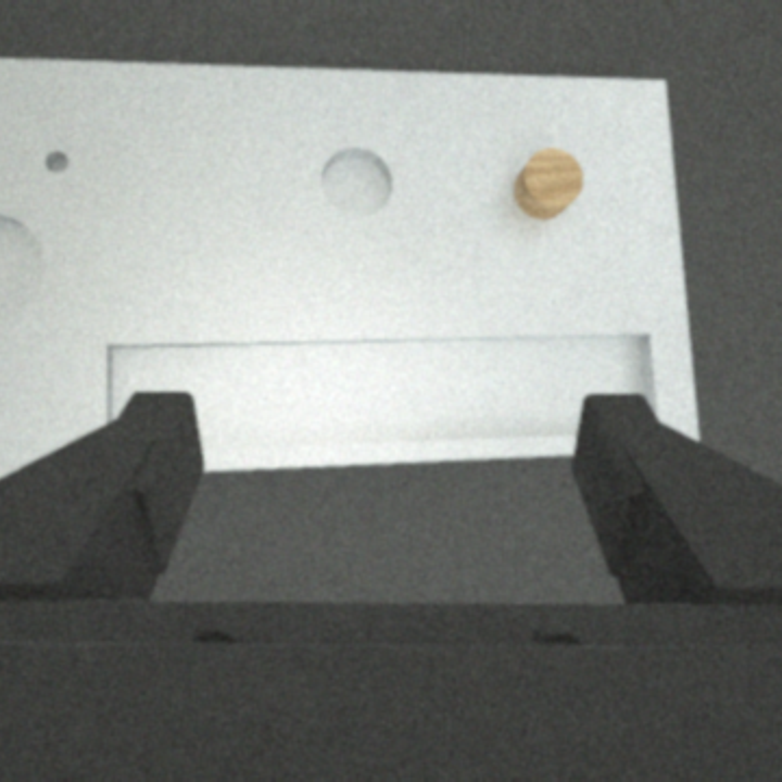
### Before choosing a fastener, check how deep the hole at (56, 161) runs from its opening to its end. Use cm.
0.5

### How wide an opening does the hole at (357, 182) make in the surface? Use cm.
2.0

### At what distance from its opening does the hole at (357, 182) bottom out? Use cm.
0.6

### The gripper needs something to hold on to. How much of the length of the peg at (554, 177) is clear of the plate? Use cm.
1.0

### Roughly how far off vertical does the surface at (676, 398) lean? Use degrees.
90

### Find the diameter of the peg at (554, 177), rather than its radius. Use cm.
1.6

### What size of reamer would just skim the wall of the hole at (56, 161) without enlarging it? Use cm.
0.6

